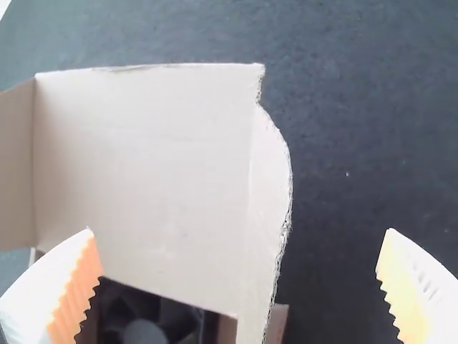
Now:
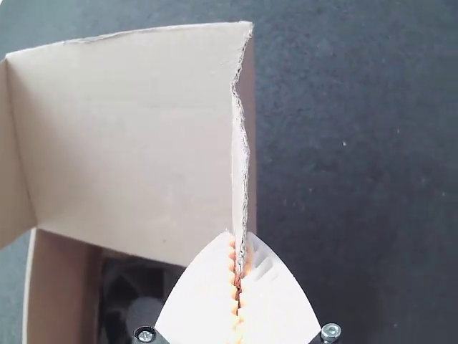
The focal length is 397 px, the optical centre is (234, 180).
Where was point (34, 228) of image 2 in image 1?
[34, 249]
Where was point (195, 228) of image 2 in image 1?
[186, 268]
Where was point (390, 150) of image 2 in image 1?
[393, 182]
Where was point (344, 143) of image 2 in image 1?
[347, 173]
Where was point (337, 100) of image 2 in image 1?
[342, 127]
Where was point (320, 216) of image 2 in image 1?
[319, 247]
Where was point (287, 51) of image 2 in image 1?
[293, 72]
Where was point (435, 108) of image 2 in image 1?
[443, 138]
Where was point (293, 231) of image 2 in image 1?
[290, 261]
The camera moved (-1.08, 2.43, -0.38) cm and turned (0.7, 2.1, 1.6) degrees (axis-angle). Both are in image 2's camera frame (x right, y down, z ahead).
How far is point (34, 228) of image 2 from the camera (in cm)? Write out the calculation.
Match in image 1: (34, 249)
Lens distortion: too large to triangulate
Depth: about 25.4 cm
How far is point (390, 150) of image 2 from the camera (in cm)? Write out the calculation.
Match in image 1: (393, 182)
Lens distortion: too large to triangulate
Depth: about 28.0 cm
